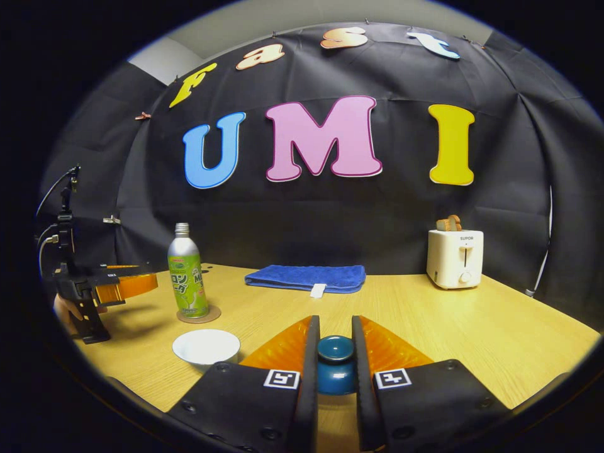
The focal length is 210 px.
Camera-to-point column 241, row 207 range?
a: 31 inches
b: 53 inches
c: 18 inches
d: 91 inches

a: 31 inches

Kindly provide the distance between point column 378, row 141 and the lid at column 335, row 365.
a: 13 inches
b: 51 inches
c: 26 inches

c: 26 inches

Using depth, how far is point column 346, row 311 from point column 241, row 207?
a: 47 inches
b: 24 inches
c: 33 inches
d: 66 inches

b: 24 inches

Give me the range from the camera to the lid at column 335, row 365.
a: 3 inches
b: 7 inches

a: 3 inches

In the actual world, point column 199, row 119 is how far from point column 452, row 269?
a: 84 inches
b: 48 inches

b: 48 inches

Estimate how far from the lens point column 449, row 228 is.
a: 18 inches
b: 37 inches
c: 55 inches
d: 26 inches

a: 18 inches

Distance from point column 449, row 228 to point column 420, row 272?
a: 9 inches
b: 4 inches

a: 9 inches

